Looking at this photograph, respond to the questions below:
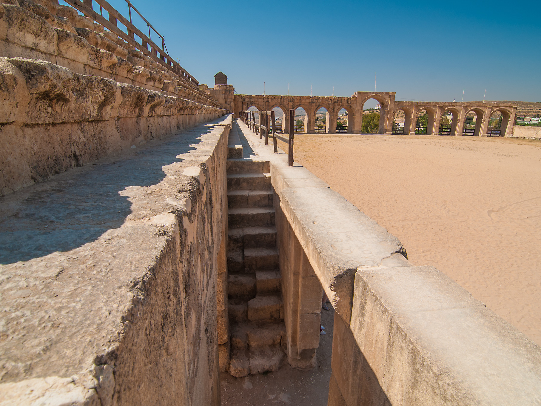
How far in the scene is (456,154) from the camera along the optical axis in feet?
58.9

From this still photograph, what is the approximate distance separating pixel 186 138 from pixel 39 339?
10.4 feet

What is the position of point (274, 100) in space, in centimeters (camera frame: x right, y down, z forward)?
(40, -971, 2856)

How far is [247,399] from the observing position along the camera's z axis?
4011mm

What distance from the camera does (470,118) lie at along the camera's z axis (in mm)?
54526

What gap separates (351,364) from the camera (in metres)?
2.05

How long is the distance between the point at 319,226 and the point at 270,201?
2951 mm

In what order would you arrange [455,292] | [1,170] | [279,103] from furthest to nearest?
[279,103]
[455,292]
[1,170]

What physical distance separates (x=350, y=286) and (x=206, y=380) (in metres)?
1.03

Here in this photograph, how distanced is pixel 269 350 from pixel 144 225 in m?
4.23

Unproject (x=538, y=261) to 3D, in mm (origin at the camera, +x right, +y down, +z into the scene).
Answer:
(5435, 1179, 6312)

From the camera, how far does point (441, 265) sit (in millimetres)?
6059

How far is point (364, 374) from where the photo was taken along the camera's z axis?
183 centimetres

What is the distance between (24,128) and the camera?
1.19 metres

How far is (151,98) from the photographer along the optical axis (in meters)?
2.45

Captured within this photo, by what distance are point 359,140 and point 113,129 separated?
78.4 ft

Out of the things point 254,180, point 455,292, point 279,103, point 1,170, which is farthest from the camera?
point 279,103

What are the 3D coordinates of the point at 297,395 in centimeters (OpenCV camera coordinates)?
(36, 261, 409)

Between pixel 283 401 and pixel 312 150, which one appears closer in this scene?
pixel 283 401

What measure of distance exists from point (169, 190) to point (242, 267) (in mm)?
3692

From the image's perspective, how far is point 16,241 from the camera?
792 millimetres

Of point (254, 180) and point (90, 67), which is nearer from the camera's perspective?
point (90, 67)

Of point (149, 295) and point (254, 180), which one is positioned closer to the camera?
point (149, 295)
